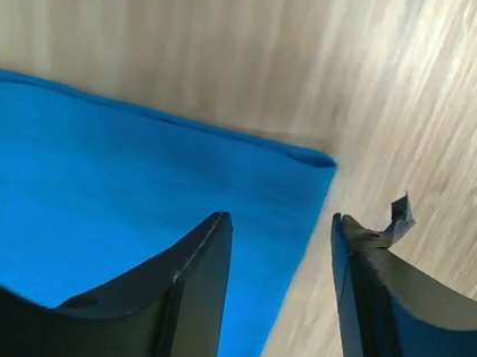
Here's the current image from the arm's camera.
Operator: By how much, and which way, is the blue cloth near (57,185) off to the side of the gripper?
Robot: 8.0cm to the left
